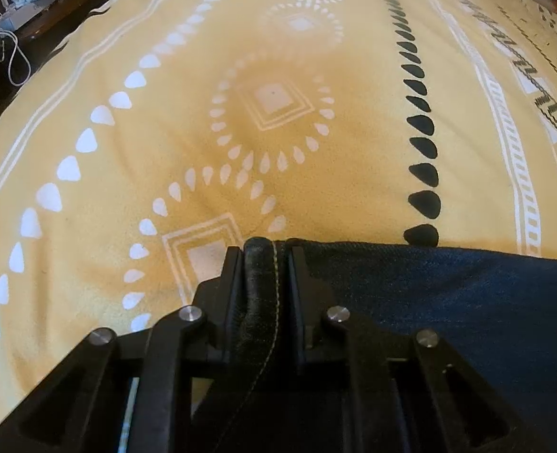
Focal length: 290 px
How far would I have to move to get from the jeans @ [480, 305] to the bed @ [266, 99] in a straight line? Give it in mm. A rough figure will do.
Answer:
161 mm
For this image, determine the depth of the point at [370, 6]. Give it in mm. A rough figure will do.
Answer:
236 mm
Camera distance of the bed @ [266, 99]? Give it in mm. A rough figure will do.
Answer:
159 mm
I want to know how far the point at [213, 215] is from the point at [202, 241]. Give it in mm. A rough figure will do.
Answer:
13 mm
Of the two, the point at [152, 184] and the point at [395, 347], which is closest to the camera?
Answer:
the point at [395, 347]
